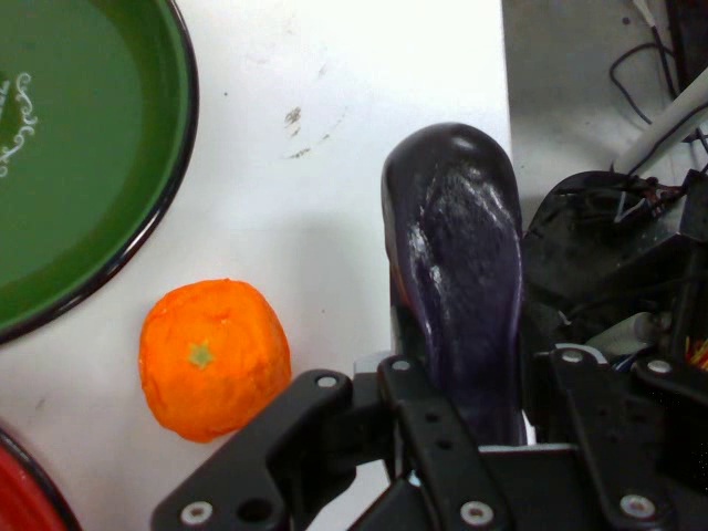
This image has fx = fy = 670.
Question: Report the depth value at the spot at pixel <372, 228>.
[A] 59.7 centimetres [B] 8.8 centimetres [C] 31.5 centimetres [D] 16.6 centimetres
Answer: C

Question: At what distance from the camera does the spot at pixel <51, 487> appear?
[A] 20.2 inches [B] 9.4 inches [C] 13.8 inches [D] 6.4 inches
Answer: B

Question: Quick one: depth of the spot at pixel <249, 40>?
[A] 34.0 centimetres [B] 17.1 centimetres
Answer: A

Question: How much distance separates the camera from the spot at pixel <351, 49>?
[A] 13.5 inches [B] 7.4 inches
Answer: A

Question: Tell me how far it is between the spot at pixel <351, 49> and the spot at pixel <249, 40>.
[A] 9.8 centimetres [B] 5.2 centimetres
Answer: B

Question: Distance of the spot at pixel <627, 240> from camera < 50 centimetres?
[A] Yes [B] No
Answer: B

